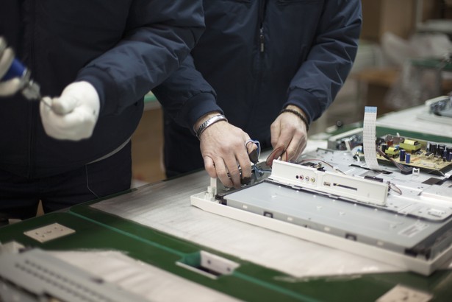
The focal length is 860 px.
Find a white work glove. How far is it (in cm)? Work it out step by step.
Pixel: (71, 112)
Edge pixels: (45, 132), (96, 92)
Span in pixels = sqrt((96 - 45)^2 + (132 - 92)^2) = 65 px
True span: about 11.3 cm
Distance = focal length * true span / span in pixels = 860 * 11.3 / 65 = 149.5 cm
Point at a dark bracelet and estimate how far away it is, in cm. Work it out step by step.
Pixel: (298, 115)
Edge pixels: (285, 108), (309, 124)
Span in pixels = sqrt((309 - 285)^2 + (124 - 108)^2) = 29 px
True span: about 6.7 cm
Distance = focal length * true span / span in pixels = 860 * 6.7 / 29 = 198.7 cm
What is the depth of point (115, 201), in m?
1.800
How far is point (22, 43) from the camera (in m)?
1.679
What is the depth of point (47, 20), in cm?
167.4
